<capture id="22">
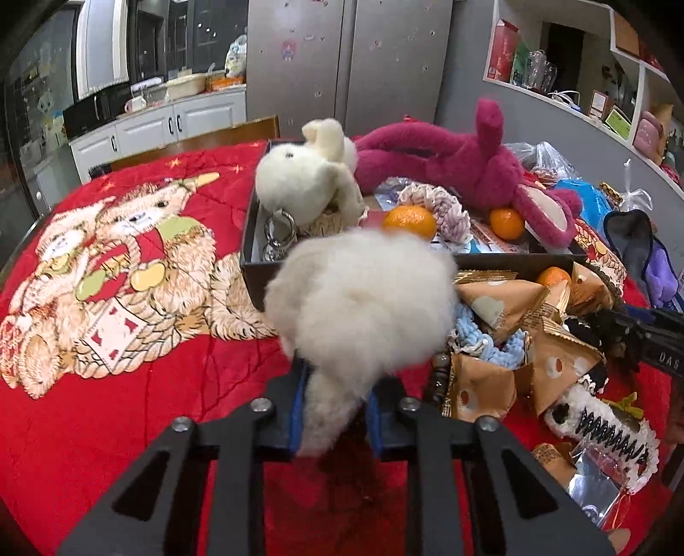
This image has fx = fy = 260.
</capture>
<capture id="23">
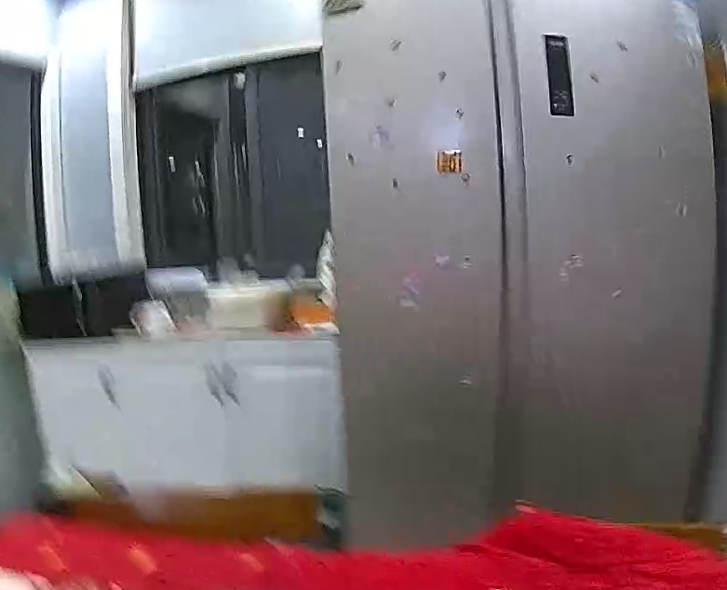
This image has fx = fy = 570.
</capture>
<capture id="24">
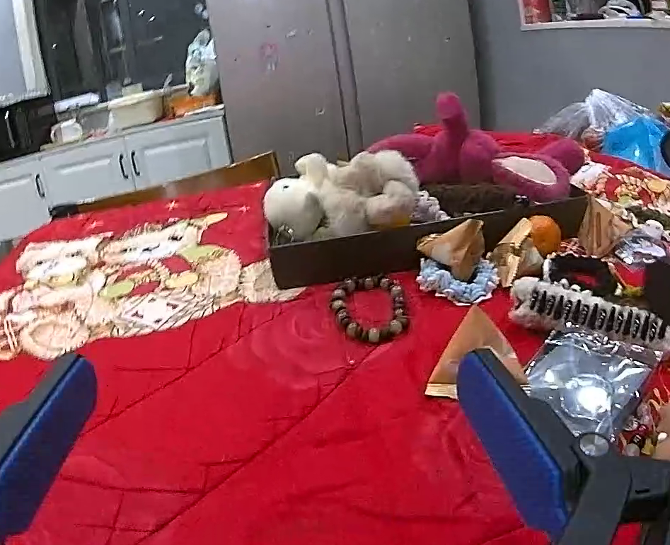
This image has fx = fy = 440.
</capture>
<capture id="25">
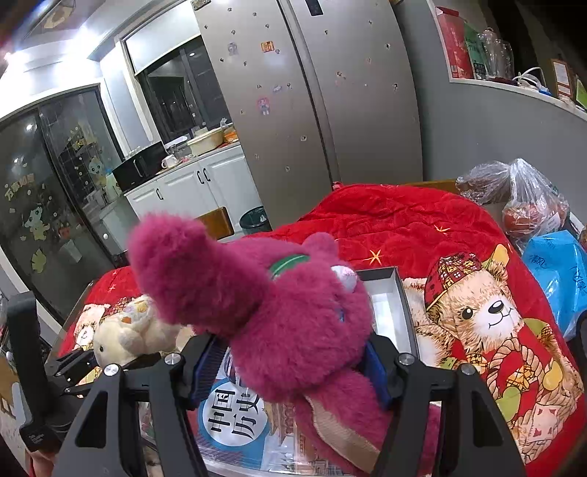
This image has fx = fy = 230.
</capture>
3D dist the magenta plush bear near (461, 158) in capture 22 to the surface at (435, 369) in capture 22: 18.2 centimeters
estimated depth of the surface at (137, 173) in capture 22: 29.9 centimeters
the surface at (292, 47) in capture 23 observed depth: 210.1 centimeters
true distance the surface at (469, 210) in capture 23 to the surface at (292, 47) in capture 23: 126.4 centimeters
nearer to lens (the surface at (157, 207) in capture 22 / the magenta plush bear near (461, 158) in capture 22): the magenta plush bear near (461, 158) in capture 22
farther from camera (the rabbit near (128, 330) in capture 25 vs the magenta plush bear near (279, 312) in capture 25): the rabbit
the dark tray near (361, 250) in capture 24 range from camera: 35.6 centimeters
